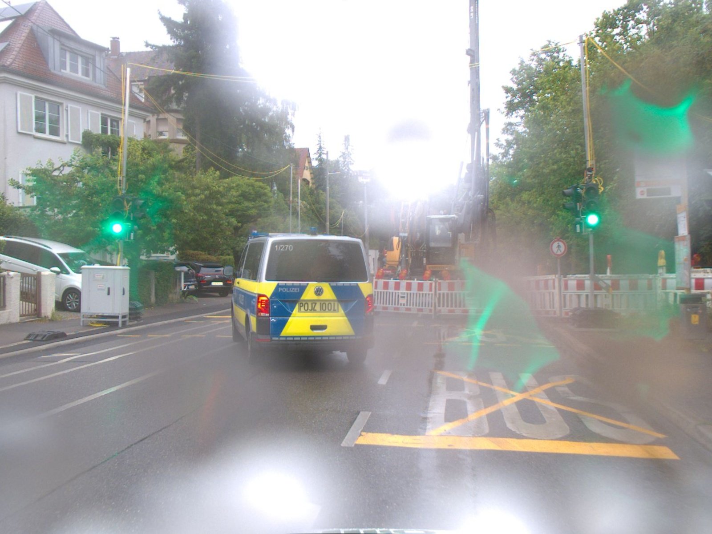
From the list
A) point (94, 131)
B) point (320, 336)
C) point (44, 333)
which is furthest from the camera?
point (94, 131)

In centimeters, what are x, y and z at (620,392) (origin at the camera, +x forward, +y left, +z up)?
(901, -328, -148)

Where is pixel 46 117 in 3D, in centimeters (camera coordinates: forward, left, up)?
(3026, 1316, 605)

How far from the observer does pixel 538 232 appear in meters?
40.8

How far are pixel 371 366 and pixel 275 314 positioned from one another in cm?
160

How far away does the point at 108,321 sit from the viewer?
16.9 m

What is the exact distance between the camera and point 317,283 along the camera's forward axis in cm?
1007

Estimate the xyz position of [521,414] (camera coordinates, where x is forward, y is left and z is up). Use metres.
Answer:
(7.64, -1.75, -1.49)

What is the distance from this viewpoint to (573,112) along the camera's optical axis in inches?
1005

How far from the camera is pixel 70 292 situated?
20.6m

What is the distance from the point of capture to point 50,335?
13.6 m

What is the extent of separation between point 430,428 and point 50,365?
648cm

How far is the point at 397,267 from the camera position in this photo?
2598 cm

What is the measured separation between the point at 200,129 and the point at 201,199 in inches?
975

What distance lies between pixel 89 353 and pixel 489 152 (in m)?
38.3

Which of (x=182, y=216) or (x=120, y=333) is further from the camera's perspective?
(x=182, y=216)

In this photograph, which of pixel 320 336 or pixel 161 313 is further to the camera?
pixel 161 313

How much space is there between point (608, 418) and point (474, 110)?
45.7 meters

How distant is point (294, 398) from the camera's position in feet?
27.3

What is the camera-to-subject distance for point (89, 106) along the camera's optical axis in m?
32.4

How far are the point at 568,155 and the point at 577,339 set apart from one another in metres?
13.7

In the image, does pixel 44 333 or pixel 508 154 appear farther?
pixel 508 154

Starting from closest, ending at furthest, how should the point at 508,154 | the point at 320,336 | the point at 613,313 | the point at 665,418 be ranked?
the point at 665,418 → the point at 320,336 → the point at 613,313 → the point at 508,154
